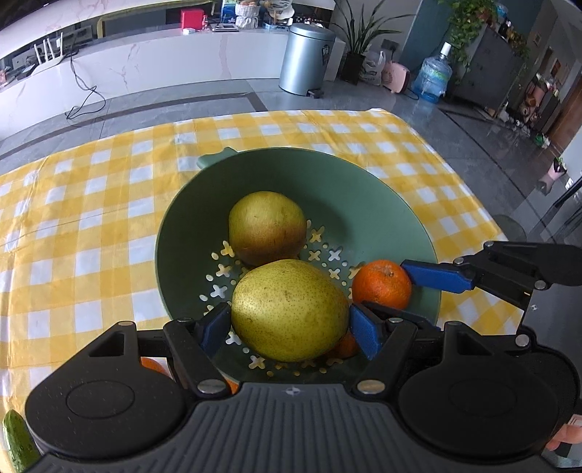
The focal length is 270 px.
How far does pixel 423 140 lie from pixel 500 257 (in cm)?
42.3

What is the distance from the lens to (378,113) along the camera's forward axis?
1.650ft

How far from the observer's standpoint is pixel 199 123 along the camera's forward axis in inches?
14.18

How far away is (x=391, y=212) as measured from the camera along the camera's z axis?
226 mm

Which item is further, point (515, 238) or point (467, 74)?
point (467, 74)

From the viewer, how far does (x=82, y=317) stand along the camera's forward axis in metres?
0.18

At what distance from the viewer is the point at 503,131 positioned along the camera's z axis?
7.515 feet

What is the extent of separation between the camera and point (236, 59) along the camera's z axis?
125.8 centimetres

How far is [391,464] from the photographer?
35 millimetres

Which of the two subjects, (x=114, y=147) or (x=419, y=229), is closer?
(x=419, y=229)

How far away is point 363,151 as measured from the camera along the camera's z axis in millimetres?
396

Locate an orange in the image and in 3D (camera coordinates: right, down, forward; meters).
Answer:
[382,284], at (0.060, 0.027, 0.172)

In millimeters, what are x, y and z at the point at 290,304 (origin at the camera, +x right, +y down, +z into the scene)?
(-1, 29, 124)

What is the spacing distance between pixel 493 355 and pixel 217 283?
0.683ft

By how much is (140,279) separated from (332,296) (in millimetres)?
177

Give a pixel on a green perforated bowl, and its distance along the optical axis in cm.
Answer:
(382,204), 23.0 cm

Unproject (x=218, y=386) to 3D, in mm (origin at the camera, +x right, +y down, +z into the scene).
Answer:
(-19, 37, 61)

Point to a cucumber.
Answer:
(18, 444)

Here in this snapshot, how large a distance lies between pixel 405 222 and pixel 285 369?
0.15 metres

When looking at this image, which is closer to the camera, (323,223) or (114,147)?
(323,223)
